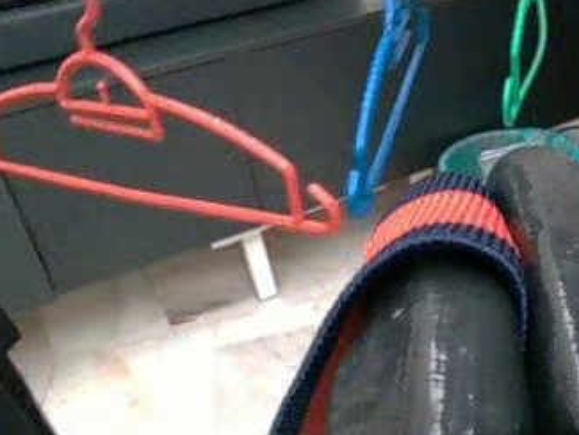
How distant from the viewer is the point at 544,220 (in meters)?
0.072

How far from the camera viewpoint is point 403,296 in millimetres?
63

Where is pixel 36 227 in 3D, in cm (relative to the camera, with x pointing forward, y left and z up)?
(120.6, 39.4, -1.7)

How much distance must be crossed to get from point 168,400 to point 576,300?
132.6 cm

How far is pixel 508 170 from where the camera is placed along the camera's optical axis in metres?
0.086

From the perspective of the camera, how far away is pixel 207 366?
1378mm

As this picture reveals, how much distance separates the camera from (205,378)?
1.350m

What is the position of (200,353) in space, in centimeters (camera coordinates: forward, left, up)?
(141.2, 16.7, -26.3)

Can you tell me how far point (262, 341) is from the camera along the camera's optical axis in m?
1.411

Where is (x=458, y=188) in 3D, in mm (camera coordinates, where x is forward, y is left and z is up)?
(76, -18, 3)

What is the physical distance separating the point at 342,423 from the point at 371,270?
0.014m

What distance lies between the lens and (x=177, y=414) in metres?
1.289

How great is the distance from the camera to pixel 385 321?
62 millimetres

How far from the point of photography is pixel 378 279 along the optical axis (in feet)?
0.221

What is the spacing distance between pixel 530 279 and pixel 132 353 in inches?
57.06
